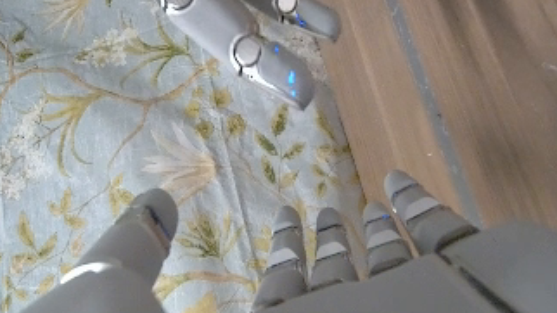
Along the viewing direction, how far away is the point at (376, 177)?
17.3 inches
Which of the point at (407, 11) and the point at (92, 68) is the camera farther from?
the point at (92, 68)
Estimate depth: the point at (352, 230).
19.0 inches
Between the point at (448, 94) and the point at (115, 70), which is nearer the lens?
the point at (448, 94)
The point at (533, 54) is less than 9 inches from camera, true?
yes
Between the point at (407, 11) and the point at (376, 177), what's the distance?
7.9 inches
